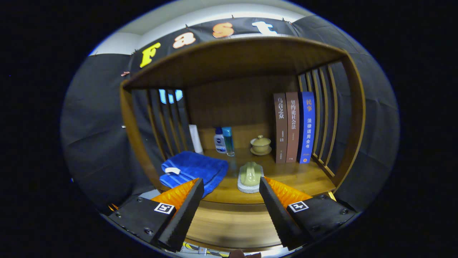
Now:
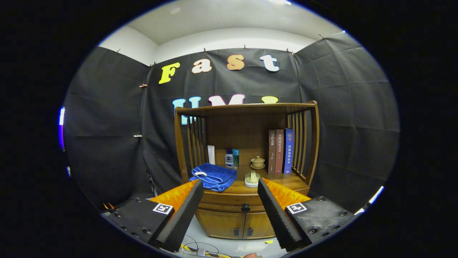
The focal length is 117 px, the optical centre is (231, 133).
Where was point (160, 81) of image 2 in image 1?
[141, 65]
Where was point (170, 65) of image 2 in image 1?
[151, 46]
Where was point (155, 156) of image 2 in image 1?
[149, 143]
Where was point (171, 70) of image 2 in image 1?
[152, 51]
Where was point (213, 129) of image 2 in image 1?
[196, 102]
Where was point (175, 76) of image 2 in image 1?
[156, 55]
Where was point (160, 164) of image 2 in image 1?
[155, 151]
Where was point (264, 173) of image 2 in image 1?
[270, 163]
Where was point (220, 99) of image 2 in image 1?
hidden
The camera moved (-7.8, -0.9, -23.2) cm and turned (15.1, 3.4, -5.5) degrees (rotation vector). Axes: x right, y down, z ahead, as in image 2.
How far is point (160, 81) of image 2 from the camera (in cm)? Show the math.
Match in image 1: (141, 65)
Lens distortion: too large to triangulate
Estimated depth ≈ 113.2 cm
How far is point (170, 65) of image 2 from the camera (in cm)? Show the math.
Match in image 1: (151, 46)
Lens distortion: too large to triangulate
Estimated depth ≈ 111.8 cm
